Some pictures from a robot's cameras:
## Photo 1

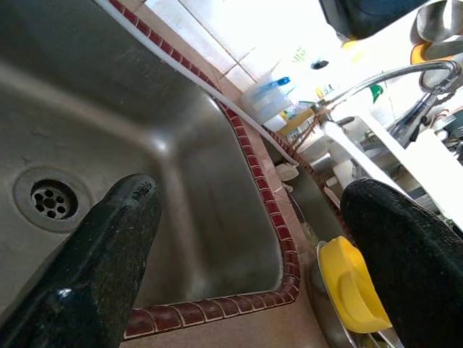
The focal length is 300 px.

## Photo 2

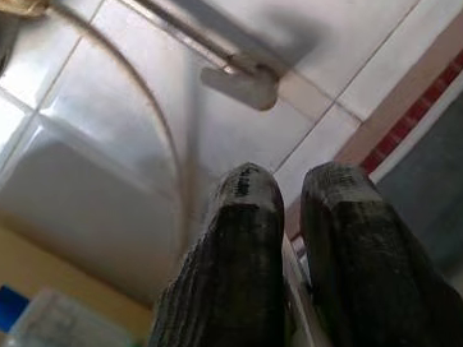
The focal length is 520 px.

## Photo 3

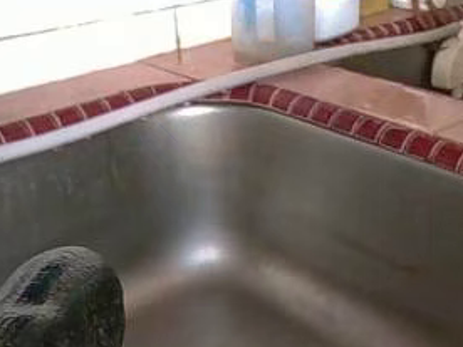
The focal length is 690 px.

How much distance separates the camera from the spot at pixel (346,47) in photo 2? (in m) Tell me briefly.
Roughly 0.494 m from the viewpoint.
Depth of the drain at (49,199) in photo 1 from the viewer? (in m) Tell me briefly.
0.337 m or so.
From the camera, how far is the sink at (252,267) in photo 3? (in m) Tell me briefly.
Approximately 0.534 m.
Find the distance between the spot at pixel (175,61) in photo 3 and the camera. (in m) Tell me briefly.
0.580 m.
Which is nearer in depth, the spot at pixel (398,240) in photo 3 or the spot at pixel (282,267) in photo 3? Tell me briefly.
The spot at pixel (398,240) in photo 3 is in front.
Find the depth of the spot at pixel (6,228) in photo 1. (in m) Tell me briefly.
Roughly 0.281 m.
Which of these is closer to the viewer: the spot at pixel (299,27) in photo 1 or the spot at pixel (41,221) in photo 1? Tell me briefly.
I'd say the spot at pixel (41,221) in photo 1.
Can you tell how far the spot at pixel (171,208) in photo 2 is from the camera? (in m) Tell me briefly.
Roughly 0.583 m.
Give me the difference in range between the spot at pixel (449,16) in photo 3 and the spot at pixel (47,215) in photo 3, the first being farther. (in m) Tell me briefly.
The spot at pixel (449,16) in photo 3 sits 0.266 m further back.
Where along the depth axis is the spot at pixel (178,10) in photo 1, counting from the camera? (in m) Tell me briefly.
Somewhere near 0.437 m.
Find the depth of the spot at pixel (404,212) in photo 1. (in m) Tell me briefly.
0.075 m.
